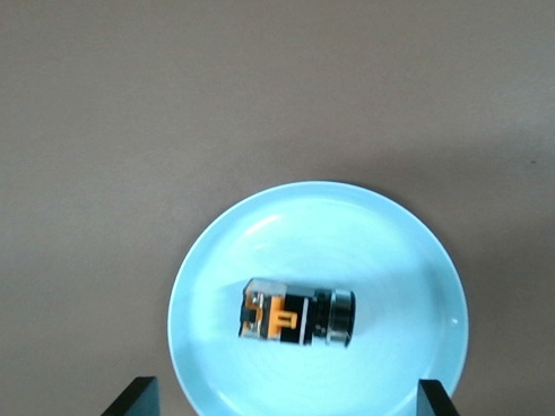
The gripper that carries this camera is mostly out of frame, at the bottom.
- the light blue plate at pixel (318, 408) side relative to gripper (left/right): right
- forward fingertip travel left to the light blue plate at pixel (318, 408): 11.9 centimeters
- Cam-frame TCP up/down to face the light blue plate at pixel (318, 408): down
